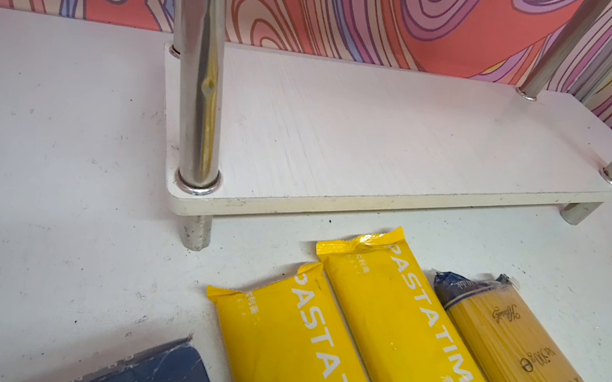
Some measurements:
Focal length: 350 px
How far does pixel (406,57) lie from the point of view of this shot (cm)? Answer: 65.8
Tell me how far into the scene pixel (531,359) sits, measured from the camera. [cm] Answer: 26.1
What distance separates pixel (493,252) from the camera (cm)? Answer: 36.9
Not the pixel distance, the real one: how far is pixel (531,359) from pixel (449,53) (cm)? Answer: 55.5
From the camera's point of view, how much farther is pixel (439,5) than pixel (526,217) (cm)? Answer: 18.4
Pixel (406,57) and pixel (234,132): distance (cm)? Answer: 48.1
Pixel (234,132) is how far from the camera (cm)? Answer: 28.5
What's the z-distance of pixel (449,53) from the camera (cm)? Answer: 67.4
